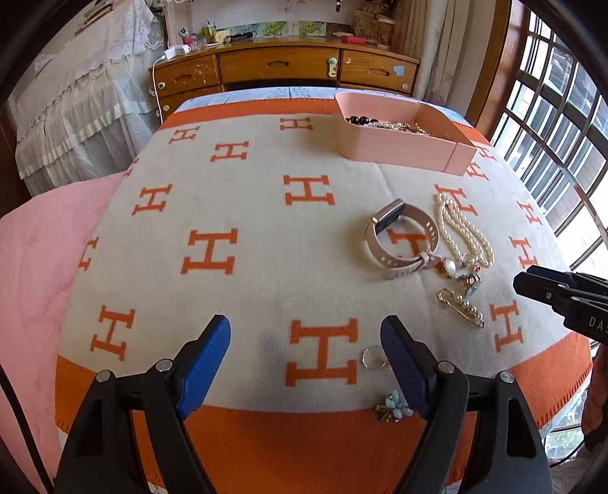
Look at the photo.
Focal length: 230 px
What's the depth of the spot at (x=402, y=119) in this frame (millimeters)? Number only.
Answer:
306
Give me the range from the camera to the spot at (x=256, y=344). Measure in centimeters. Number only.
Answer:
14.5
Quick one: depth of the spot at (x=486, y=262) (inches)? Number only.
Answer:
7.0
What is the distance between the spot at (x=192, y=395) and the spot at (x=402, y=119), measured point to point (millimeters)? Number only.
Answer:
417
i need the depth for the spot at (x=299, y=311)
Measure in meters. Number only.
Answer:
0.157
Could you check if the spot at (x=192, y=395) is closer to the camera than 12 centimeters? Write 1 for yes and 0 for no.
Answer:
1
